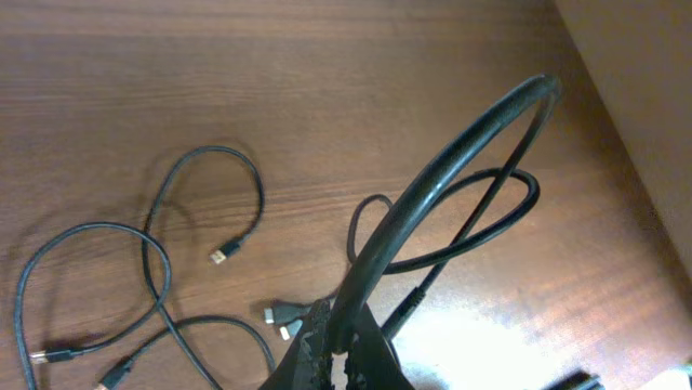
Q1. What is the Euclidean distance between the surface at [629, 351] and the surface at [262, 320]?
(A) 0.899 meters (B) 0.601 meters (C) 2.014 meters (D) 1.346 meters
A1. B

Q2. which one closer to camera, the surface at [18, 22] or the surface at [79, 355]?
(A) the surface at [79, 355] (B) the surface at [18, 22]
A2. A

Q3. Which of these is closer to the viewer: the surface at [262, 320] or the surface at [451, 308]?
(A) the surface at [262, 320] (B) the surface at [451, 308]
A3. A

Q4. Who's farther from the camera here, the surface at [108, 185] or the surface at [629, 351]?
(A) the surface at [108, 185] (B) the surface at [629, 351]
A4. B

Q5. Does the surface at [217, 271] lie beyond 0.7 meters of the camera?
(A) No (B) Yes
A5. A

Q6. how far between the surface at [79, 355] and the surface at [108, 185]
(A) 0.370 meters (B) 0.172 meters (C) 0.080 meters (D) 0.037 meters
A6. B

